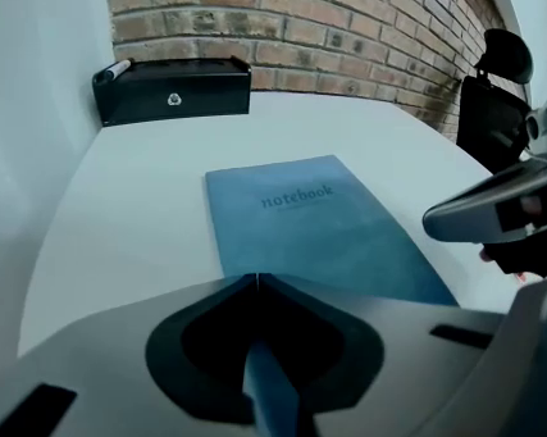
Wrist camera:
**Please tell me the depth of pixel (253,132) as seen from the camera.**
about 10.1 inches

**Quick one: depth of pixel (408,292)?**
about 5.8 inches

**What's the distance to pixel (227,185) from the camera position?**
about 6.6 inches

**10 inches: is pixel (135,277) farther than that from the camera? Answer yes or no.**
no

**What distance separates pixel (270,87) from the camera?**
about 15.6 inches

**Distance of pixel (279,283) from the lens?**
about 3.9 inches

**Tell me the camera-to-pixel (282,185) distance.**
about 7.0 inches

